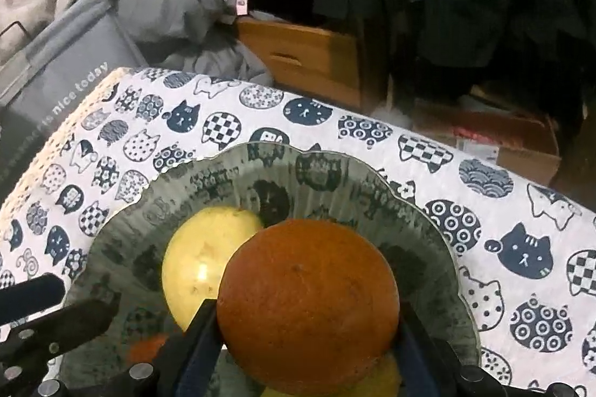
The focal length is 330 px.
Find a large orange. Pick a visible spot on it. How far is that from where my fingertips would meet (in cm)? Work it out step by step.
Where the fingertips would meet: pixel (308, 315), depth ≈ 12.9 cm
Large orange: pixel (306, 294), depth ≈ 9.0 cm
Forward = object depth - fingertip depth = 9.0 - 12.9 = -3.9 cm
Right of the fingertips ≈ -0.1 cm
Down from the fingertips ≈ -1.7 cm
Distance = √(forward² + right² + down²) = √((-3.9)² + (-0.1)² + (-1.7)²) = 4.3 cm
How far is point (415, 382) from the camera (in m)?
0.080
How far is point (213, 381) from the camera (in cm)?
19.3
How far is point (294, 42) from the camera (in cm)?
65.1
